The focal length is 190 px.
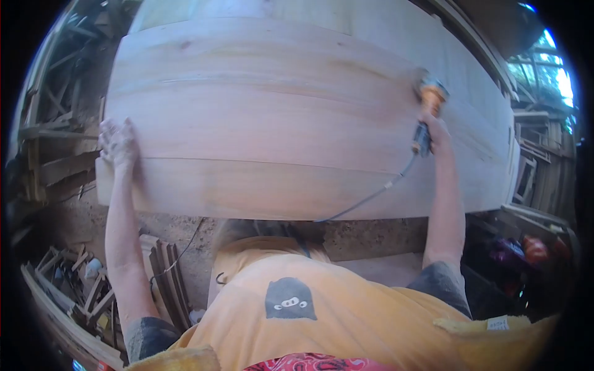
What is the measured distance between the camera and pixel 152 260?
90.4 centimetres

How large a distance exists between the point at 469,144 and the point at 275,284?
838 millimetres

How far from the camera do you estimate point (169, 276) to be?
1.104m

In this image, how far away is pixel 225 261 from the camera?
52.2 cm

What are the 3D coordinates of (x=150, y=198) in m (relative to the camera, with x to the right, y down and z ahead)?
(-0.377, 0.032, 0.377)

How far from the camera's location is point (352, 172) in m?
0.453

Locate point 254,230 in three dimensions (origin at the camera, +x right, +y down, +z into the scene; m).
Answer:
(-0.157, 0.158, 0.656)

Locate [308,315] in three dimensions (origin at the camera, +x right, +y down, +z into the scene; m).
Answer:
(0.013, 0.169, 0.206)

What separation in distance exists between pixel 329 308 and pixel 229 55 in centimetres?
51.1

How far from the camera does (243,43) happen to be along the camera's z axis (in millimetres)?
331

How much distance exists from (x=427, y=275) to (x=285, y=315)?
220 mm

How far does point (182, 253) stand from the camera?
1.192 metres

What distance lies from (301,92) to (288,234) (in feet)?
1.631

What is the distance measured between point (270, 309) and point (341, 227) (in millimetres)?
1344

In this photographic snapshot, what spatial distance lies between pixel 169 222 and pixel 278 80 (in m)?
1.277

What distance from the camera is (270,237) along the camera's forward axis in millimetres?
631

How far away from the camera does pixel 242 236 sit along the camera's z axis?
0.613 m

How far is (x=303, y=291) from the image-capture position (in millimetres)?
261
